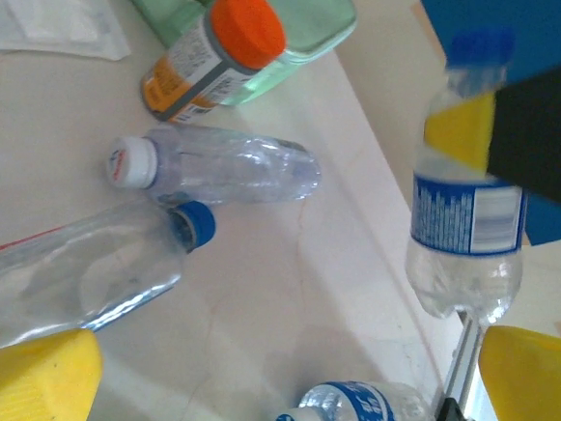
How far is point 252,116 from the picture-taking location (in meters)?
0.383

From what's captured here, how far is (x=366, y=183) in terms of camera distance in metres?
0.519

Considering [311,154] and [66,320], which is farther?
[311,154]

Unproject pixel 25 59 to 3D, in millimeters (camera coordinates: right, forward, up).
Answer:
(-159, 234, 94)

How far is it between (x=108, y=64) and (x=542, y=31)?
53.7 centimetres

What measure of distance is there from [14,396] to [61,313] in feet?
0.344

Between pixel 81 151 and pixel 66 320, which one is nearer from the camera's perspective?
pixel 66 320

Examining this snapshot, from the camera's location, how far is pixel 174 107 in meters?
0.281

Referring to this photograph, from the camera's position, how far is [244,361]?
0.282 metres

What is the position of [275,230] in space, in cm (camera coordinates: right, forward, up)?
(-0.4, 35.3, -1.8)

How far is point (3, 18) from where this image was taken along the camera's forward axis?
22.9 centimetres

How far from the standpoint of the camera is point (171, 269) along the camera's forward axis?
8.22 inches

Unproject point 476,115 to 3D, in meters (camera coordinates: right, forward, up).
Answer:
(0.083, 0.159, 0.040)

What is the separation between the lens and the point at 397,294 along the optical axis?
1.587 feet

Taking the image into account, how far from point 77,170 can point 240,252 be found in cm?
13.5

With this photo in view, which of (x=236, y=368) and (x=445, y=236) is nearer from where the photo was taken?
(x=445, y=236)

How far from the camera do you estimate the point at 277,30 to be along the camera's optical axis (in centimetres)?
25.3

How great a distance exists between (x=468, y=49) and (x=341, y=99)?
38.0cm

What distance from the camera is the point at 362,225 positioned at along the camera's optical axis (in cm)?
47.4

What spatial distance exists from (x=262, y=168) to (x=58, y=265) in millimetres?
161

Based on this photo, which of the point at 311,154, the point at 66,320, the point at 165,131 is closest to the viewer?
the point at 66,320

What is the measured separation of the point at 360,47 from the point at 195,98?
449 mm

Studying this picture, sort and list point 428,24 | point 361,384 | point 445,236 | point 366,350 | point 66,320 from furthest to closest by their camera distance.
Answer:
1. point 428,24
2. point 366,350
3. point 361,384
4. point 445,236
5. point 66,320
